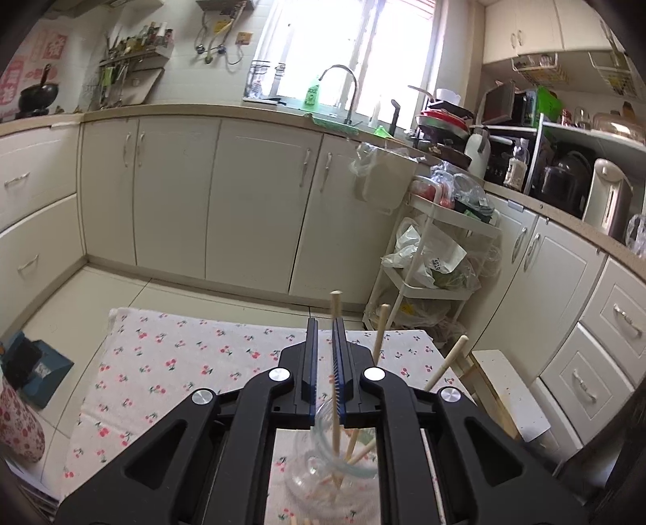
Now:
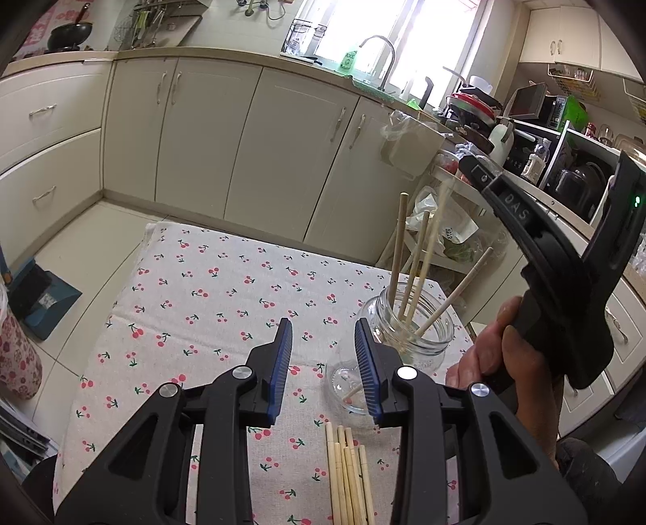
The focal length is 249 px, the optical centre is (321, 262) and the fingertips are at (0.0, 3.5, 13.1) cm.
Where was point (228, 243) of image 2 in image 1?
[186, 328]
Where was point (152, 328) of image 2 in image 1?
[116, 427]
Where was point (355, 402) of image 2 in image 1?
[321, 497]
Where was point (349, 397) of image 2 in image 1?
[312, 493]
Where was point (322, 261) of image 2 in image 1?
[287, 336]
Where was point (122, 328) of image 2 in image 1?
[90, 426]
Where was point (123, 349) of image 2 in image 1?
[93, 446]
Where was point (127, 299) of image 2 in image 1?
[92, 397]
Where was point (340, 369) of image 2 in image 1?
[305, 458]
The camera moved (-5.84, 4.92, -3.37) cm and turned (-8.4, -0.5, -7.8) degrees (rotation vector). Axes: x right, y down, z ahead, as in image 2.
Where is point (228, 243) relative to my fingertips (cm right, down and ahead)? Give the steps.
Same point in image 1: (186, 328)
Lens distortion: too large to triangulate
Depth by eye ≈ 34.7 cm
Right of the camera ≈ -13.6 cm
Down from the camera ≈ -2.9 cm
Offset = (right, down, depth) - fingertips = (-13.6, -2.9, 34.7) - (0.0, 3.5, 13.1) = (-13.6, -6.4, 21.6) cm
Between the fingers? no
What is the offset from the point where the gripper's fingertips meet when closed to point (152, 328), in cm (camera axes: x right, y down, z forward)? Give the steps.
Same point in image 1: (116, 427)
Lens distortion: too large to triangulate
Depth by eye ≈ 19.6 cm
Right of the camera ≈ -16.4 cm
Down from the camera ≈ 6.4 cm
Offset = (right, down, depth) - fingertips = (-16.4, 6.4, 19.6) - (0.0, 3.5, 13.1) = (-16.4, 2.9, 6.5) cm
Between the fingers? no
